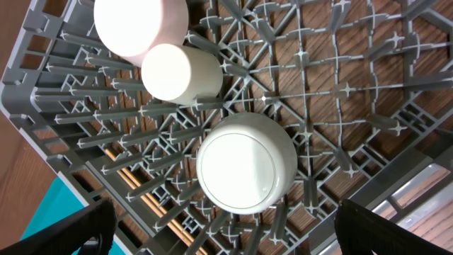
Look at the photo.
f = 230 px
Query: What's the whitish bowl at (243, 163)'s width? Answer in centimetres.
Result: 11.3
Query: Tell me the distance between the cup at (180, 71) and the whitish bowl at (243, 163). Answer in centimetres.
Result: 11.3
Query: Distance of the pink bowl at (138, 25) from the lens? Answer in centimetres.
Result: 25.9
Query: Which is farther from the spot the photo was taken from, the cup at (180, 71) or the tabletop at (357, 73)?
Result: tabletop
